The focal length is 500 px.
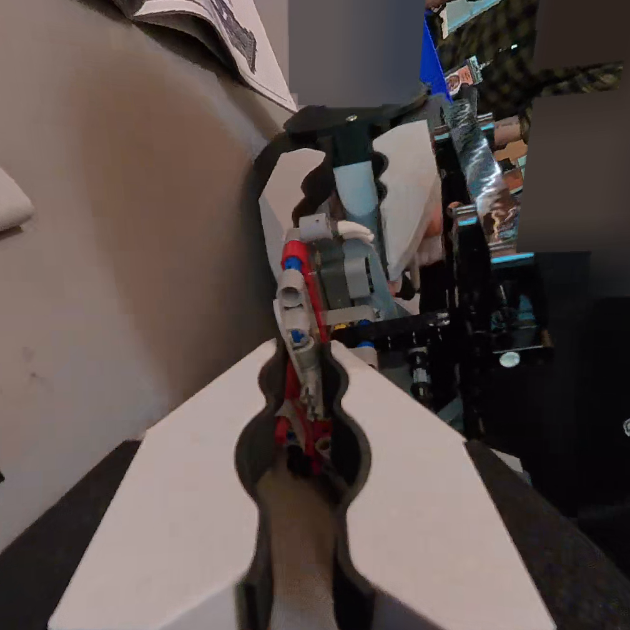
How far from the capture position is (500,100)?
156.8 cm

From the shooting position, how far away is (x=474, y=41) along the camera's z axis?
1.628m

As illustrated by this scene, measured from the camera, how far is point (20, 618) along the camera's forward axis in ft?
0.193

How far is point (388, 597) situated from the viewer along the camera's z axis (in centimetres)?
6.2

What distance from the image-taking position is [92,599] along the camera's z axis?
0.062 metres

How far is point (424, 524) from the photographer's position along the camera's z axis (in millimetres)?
75

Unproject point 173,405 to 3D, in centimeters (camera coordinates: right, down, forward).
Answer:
(-4.2, 2.8, 14.7)

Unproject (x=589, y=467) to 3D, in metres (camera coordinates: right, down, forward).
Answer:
(0.149, 0.085, 0.265)

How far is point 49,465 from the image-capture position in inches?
4.07

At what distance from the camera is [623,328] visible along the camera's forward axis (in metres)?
0.297

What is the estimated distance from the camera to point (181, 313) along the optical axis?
6.67 inches

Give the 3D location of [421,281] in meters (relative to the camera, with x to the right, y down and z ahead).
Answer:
(0.044, -0.011, 0.214)
